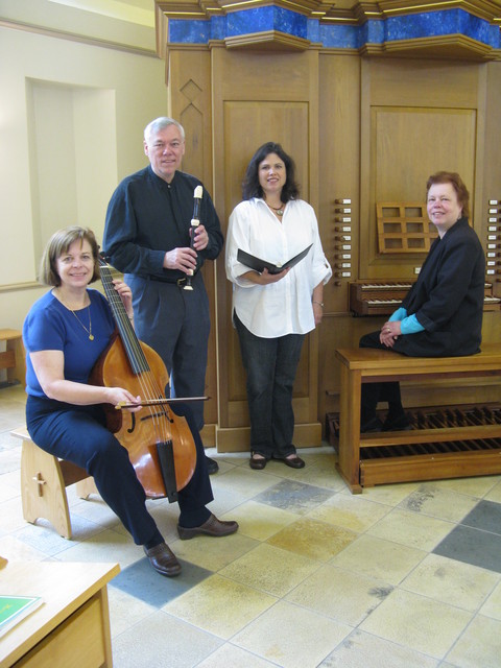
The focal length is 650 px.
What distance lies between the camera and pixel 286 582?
228 cm

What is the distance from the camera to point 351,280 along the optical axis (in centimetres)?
373

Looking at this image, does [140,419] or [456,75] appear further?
[456,75]

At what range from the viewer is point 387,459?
3.13 meters

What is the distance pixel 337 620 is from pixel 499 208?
8.98 ft

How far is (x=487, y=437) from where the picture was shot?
130 inches

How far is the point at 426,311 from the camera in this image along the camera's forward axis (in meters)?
3.11

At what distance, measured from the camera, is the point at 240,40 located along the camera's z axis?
3.25m

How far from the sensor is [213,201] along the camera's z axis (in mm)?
3467

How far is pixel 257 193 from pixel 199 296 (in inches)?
24.6

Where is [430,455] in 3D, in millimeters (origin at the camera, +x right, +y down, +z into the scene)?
(884, 597, 3176)

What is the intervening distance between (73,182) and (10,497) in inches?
147

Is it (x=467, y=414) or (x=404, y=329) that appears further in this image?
(x=467, y=414)

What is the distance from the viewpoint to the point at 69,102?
591 centimetres

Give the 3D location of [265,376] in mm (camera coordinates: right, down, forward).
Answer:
(78, 217, 3320)

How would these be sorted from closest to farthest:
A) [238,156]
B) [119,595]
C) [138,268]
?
1. [119,595]
2. [138,268]
3. [238,156]

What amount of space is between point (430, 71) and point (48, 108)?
352cm

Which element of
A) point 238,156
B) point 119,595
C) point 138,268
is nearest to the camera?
point 119,595

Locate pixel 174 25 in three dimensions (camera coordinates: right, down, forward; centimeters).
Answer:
(-39, -159, 334)

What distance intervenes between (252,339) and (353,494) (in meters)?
0.90

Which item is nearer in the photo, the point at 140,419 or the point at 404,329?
the point at 140,419

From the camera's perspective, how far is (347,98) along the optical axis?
361cm

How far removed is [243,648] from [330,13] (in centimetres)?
315
